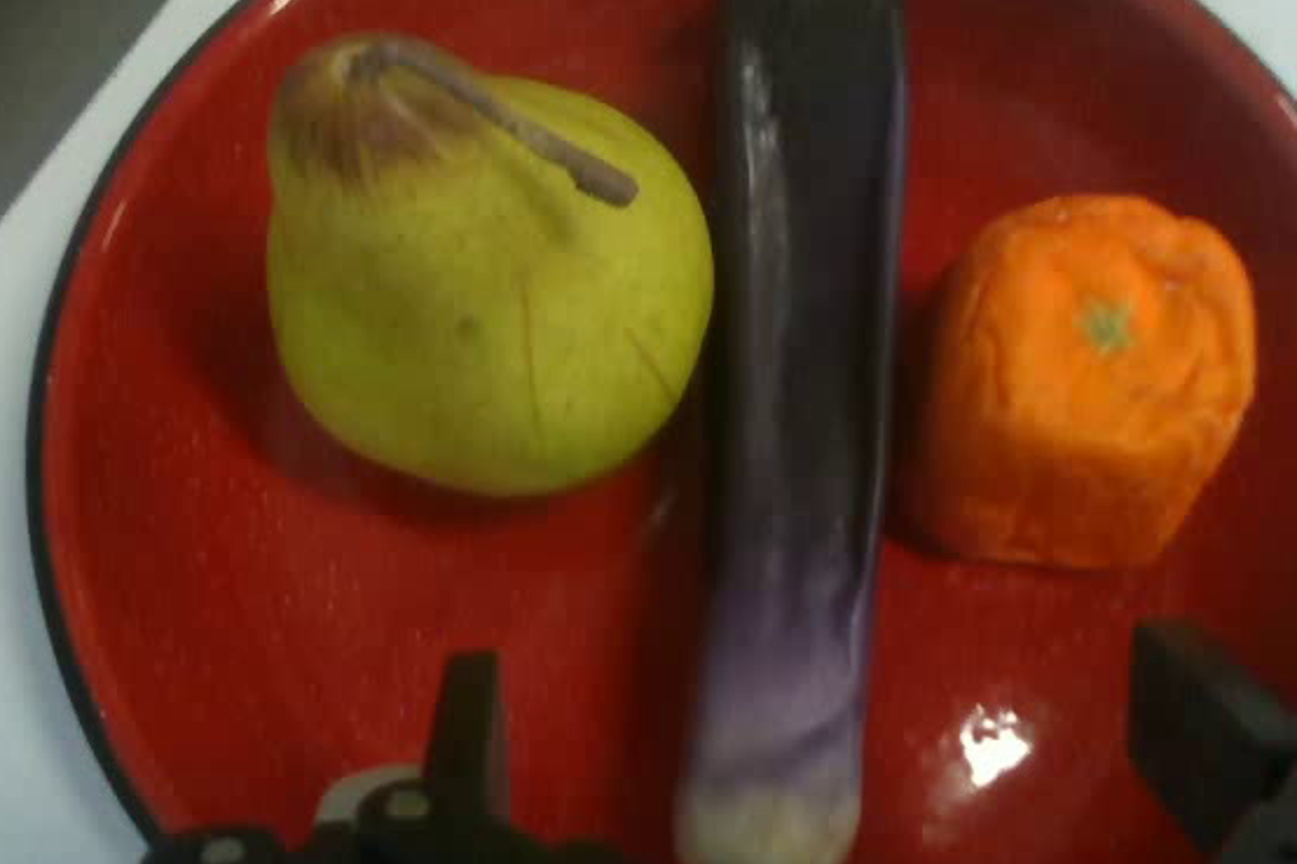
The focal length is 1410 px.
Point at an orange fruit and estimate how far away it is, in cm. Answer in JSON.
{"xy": [1080, 380], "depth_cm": 23.2}
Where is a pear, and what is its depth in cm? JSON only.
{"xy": [476, 275], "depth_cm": 21.3}
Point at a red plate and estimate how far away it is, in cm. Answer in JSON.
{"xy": [242, 581], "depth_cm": 26.5}
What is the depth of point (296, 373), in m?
0.24
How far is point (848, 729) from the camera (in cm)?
23.1
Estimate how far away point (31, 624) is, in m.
0.27
